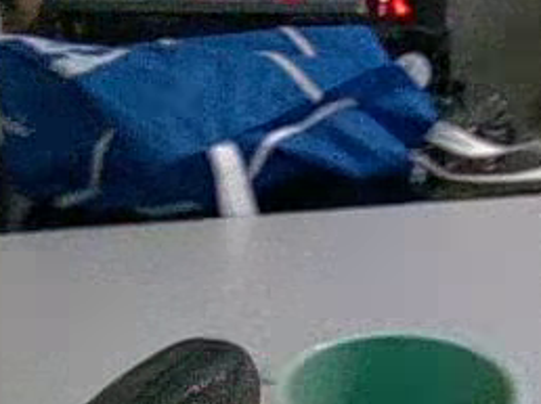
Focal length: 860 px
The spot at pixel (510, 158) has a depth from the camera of 82 centimeters.
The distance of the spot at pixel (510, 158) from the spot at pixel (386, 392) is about 55 centimeters.
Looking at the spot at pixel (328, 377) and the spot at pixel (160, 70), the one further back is the spot at pixel (160, 70).
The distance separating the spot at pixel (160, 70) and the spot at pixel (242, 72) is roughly 6 centimeters.
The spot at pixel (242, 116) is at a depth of 70 centimeters.
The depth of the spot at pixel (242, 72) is 72 centimeters.
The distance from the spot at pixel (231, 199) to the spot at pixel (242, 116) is 7 centimeters.
